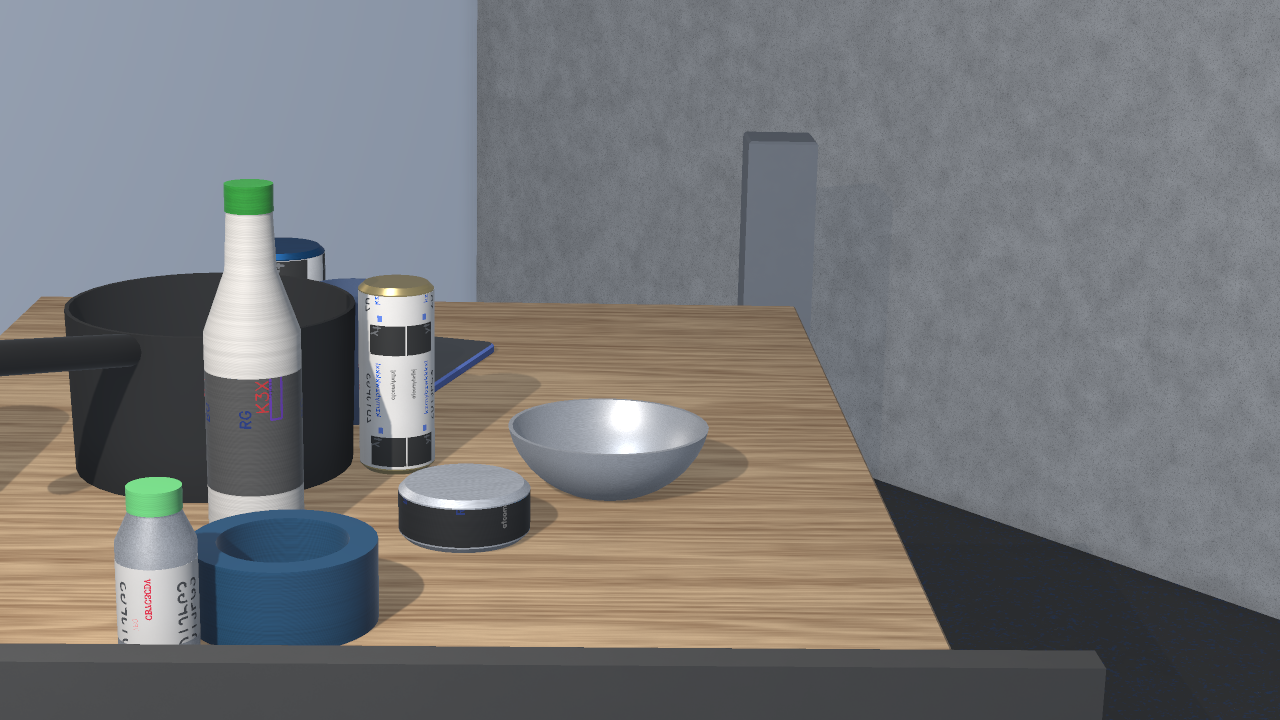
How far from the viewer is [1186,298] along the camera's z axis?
3837mm

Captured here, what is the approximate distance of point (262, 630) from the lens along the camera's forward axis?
46.13 inches

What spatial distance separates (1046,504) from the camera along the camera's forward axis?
416.6 cm

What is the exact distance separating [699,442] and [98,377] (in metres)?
0.406

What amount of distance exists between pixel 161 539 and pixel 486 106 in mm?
4364

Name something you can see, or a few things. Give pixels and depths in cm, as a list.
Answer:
- can [464,508]: 132.9 cm

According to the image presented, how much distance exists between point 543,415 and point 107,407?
11.85 inches

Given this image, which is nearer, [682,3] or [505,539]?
[505,539]

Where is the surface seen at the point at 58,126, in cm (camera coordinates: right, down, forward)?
(-129.9, -52.2, 474.4)

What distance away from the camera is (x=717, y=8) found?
4697mm

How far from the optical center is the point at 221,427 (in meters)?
1.307

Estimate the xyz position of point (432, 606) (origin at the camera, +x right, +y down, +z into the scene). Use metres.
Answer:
(-0.122, 0.145, 1.251)

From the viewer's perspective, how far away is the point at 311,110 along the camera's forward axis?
515.1cm

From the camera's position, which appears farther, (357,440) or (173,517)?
(357,440)

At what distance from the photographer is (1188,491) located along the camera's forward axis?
153.39 inches

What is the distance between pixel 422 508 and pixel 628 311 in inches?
26.72

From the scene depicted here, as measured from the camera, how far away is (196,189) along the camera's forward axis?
499.7 cm

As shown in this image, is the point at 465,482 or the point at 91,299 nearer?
the point at 465,482
